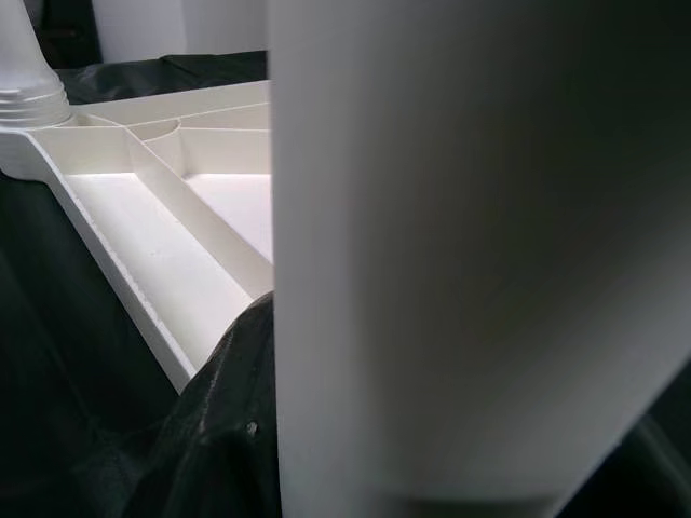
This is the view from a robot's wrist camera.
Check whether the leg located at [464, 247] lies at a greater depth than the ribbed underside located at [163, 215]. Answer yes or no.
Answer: No.
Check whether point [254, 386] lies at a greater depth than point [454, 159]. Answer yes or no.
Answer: Yes.
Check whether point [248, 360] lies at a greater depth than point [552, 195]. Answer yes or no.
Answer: Yes.
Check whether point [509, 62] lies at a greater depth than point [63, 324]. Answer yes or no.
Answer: No.
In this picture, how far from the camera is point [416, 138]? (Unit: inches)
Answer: 1.7 inches.
